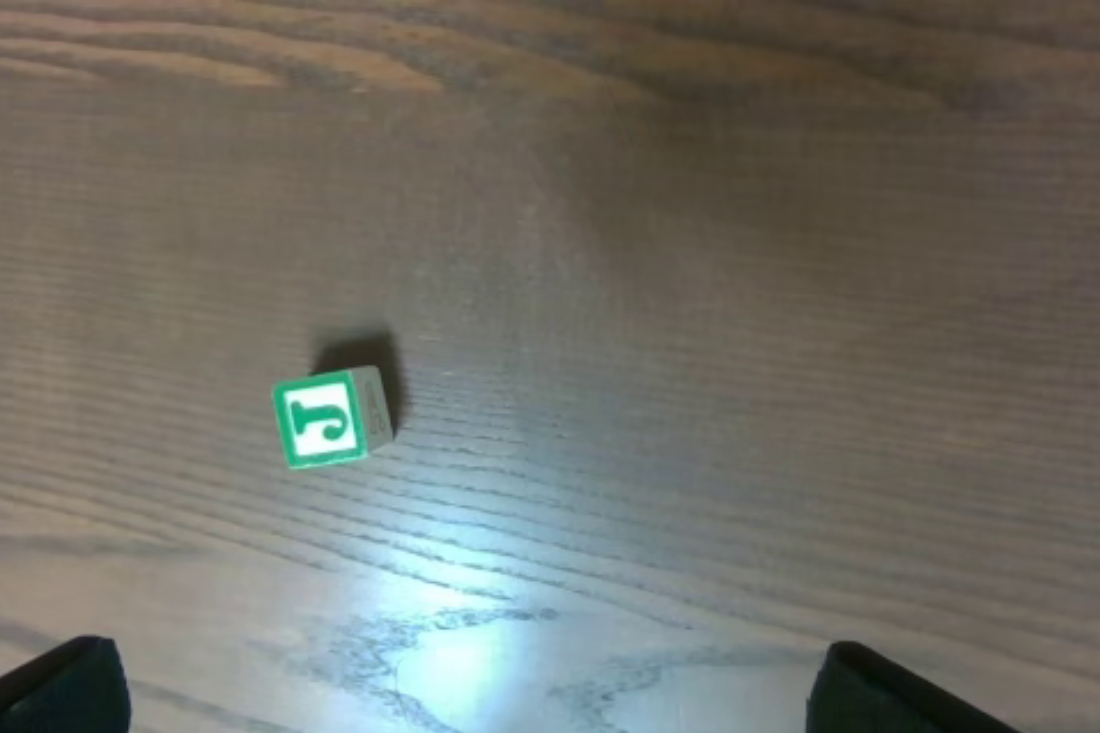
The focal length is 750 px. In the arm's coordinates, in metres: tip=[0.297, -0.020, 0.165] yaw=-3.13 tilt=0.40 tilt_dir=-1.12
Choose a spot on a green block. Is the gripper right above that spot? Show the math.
Green block: at (334, 423)
Where the gripper would land: (546, 465)
Offset right in the picture ~ -0.068 m
Offset up in the picture ~ 0.017 m
Picture right, in the arm's axes = (cos(yaw), sin(yaw)) = (cos(-3.13), sin(-3.13)) = (-1.000, -0.012)
Picture up, in the arm's axes = (-sin(yaw), cos(yaw)) = (0.012, -1.000)
Move = offset right * picture right + offset up * picture up = -0.068 * (-1.000, -0.012) + 0.017 * (0.012, -1.000) = (0.068, -0.016) m
Goal = tip + move = (0.297, -0.020) + (0.068, -0.016) = (0.365, -0.036) m
Distance to move = sqrt(0.068**2 + (-0.016)**2) = 0.070 m
Lined up (within 0.02 m)? 0.070 >= 0.02, so no
